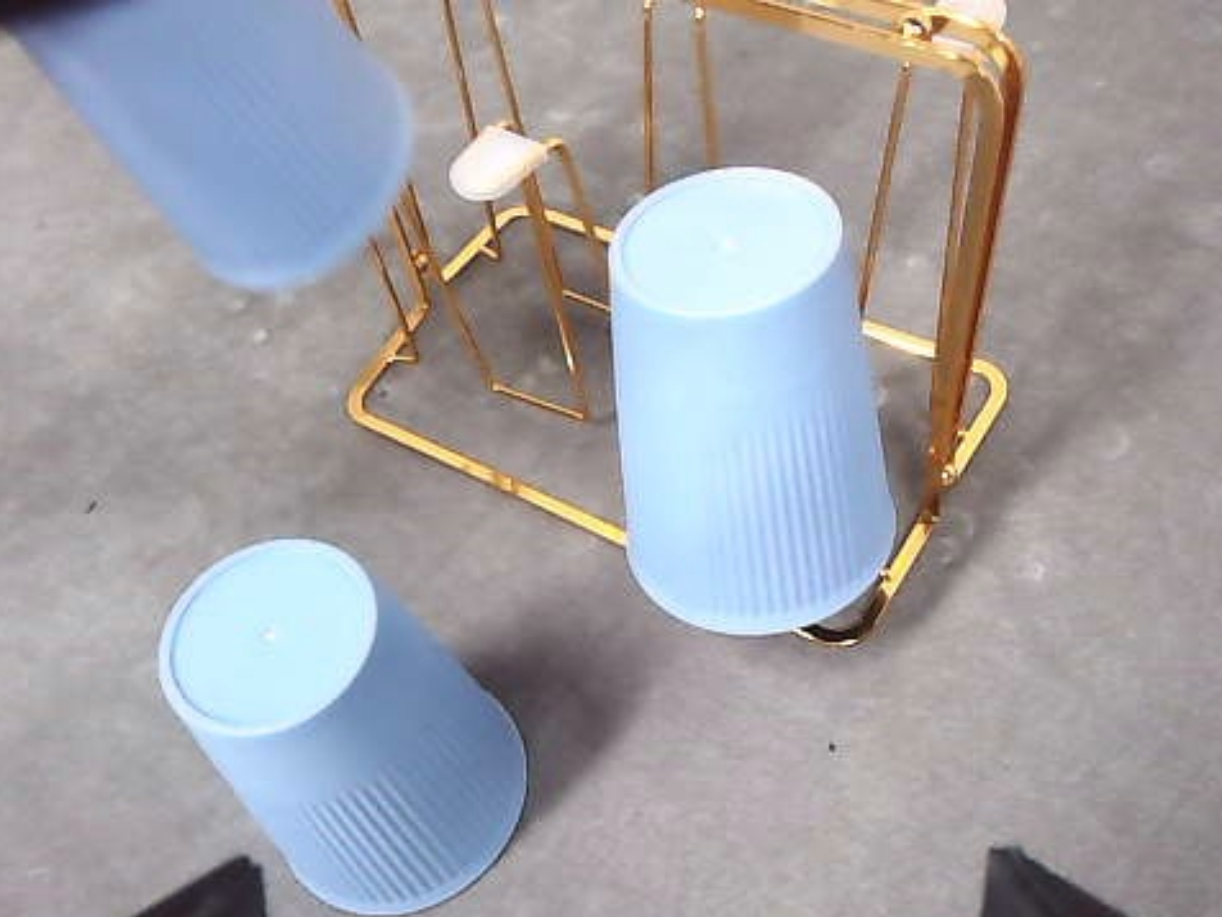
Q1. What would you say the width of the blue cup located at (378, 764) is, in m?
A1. The blue cup located at (378, 764): about 0.066m.

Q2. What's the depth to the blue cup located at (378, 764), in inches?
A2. 11.8in or so.

